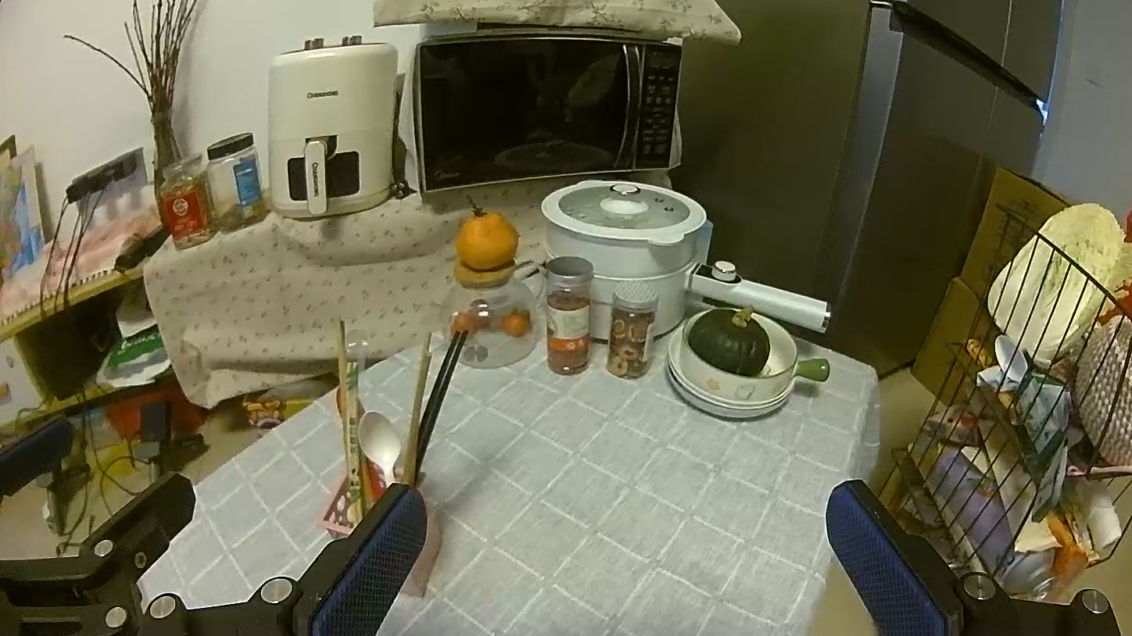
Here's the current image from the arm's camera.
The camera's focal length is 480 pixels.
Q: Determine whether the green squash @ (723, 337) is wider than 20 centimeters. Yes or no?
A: No.
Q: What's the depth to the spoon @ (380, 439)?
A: Roughly 35.4 centimeters.
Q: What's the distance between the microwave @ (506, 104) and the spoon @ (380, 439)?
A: Roughly 54.4 centimeters.
